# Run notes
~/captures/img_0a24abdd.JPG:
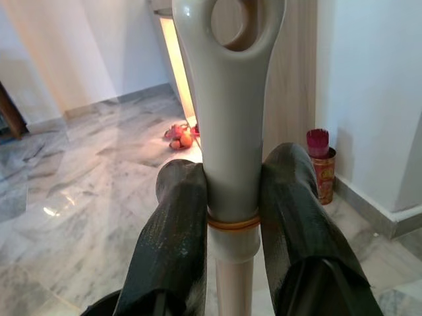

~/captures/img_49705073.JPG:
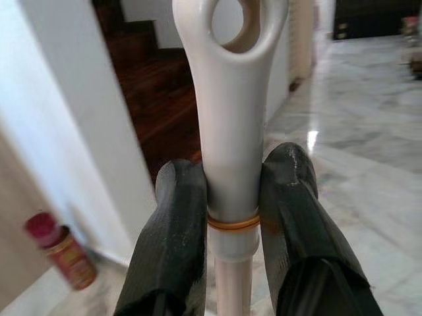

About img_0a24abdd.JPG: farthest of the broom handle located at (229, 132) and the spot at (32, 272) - The spot at (32, 272)
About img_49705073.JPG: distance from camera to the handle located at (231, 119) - 7.5 cm
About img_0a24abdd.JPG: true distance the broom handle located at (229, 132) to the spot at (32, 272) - 134.8 cm
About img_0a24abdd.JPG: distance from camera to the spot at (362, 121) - 88.5 cm
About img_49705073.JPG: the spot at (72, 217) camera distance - 98.7 cm
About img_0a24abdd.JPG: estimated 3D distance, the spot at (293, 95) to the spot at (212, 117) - 105.3 cm
